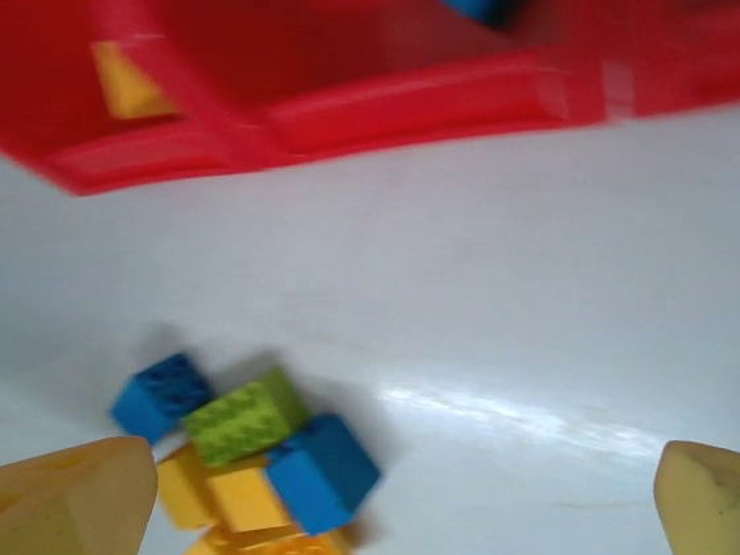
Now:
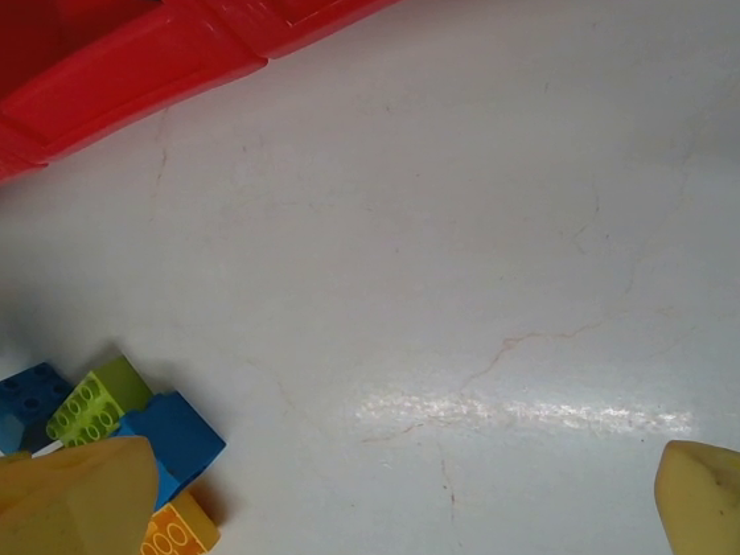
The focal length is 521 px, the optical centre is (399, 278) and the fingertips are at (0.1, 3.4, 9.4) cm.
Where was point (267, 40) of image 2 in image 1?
[651, 105]
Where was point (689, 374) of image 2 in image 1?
out of view
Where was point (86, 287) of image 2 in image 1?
[257, 290]
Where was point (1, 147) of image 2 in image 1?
[248, 149]
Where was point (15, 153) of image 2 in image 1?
[255, 155]
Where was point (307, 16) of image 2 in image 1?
[717, 91]
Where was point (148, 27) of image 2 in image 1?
[513, 67]
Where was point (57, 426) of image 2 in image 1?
[198, 427]
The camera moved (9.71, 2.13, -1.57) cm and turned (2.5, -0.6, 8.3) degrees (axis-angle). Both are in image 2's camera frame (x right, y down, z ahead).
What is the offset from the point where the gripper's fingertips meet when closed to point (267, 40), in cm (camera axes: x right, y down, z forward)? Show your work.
Match in image 1: (651, 105)
Lens distortion: small
Corrected for the turn = (651, 105) rotated by (-2.5, 0.6, -8.3) degrees = (628, 95)
Disparity in x = 628 - 267 = 361 px
Pixels from centre = 628 - 399 = 229 px
Depth = (focal length · move right - pixels from centre · move ahead) / disparity = (521 · 9.71 - 229 · (-1.57)) / 361 = (5058.91 - (-359.53)) / 361 = 5418.44 / 361 = 15.0 cm
Right of the camera = (x - centre x) · depth / focal length = (267 - 399) · 15.0 / 521 = -3.8 cm
Down from the camera = (y - centre y) · depth / focal length = (40 - 278) · 15.0 / 521 = -6.9 cm
From the fingertips = (right, down, depth) - fingertips = (-3.8, -6.9, 15.0) - (0.1, 3.4, 9.4) = (-3.9, -10.3, 5.6) cm
Between the fingers? no
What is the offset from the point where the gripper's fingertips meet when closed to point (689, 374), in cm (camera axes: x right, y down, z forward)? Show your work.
Match in image 1: out of view, so can't triangulate
Estimated depth ≈ 16.3 cm
Right of the camera = (x - centre x) · depth / focal length = (689 - 399) · 16.3 / 521 = 9.1 cm
Down from the camera = (y - centre y) · depth / focal length = (374 - 278) · 16.3 / 521 = 3.0 cm
From the fingertips = (right, down, depth) - fingertips = (9.1, 3.0, 16.3) - (0.1, 3.4, 9.4) = (9.0, -0.4, 6.9) cm
Between the fingers? no
